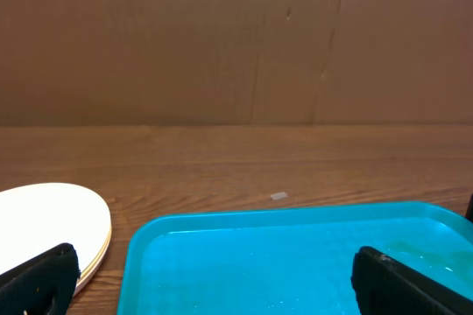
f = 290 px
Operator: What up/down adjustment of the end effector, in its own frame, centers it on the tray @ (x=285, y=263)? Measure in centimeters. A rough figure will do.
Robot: 16 cm down
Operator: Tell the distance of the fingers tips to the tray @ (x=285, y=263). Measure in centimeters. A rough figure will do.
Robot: 23 cm
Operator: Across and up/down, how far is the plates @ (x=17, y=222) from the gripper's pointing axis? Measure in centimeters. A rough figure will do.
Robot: 23 cm to the left / 14 cm down
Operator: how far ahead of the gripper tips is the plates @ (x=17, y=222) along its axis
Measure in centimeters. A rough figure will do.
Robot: 19 cm
